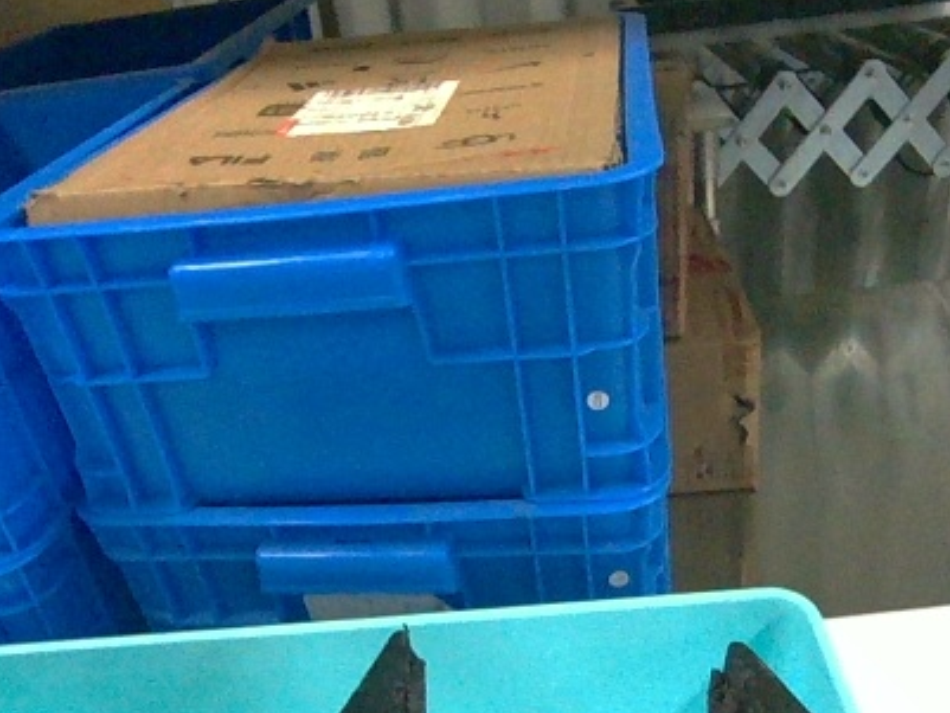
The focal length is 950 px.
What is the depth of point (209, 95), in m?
0.662
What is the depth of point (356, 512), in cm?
48.2
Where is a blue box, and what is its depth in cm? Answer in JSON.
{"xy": [420, 347], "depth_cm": 43.2}
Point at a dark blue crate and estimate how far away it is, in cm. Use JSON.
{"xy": [235, 562], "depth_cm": 51.0}
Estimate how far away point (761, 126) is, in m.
1.255
